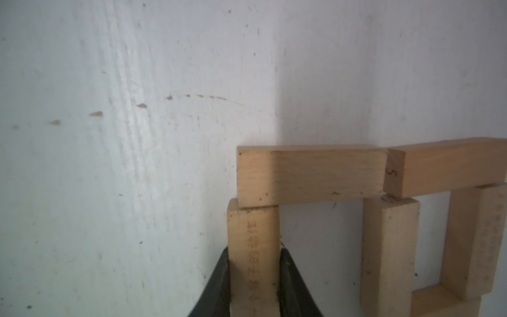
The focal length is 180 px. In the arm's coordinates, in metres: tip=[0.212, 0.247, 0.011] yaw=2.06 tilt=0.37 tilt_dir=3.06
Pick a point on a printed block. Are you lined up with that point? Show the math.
Printed block: pixel (253, 274)
Going straight down, the gripper lands at: (253, 259)
Error right in the picture ≈ -0.003 m
Error up in the picture ≈ 0.001 m
Picture right, in the arm's axes = (cos(yaw), sin(yaw)) = (cos(2.06), sin(2.06)) = (-0.470, 0.883)
Picture up, in the arm's axes = (-sin(yaw), cos(yaw)) = (-0.883, -0.470)
Move = error right * picture right + error up * picture up = -0.003 * (-0.470, 0.883) + 0.001 * (-0.883, -0.470) = (0.001, -0.003) m
Goal = tip + move = (0.212, 0.247) + (0.001, -0.003) = (0.213, 0.244) m
Distance to move = sqrt(0.001^2 + (-0.003)^2) = 0.003 m
Lined up (within 0.02 m)? 0.003 < 0.02, so yes
